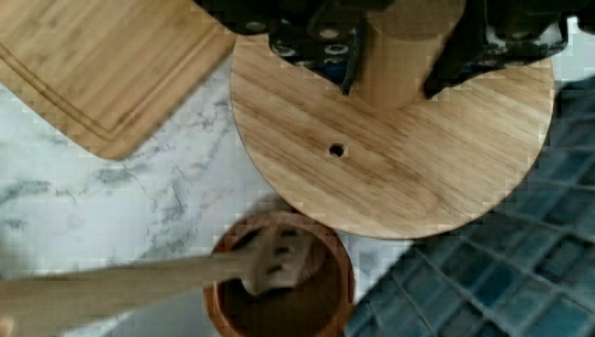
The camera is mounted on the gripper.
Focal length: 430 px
From the lens, the spot at pixel 194,31 is about 38.3 cm away.
Judging by eye, the spot at pixel 94,70 is 38.3 cm from the camera.
The spot at pixel 190,141 has a depth from the camera of 40.2 cm.
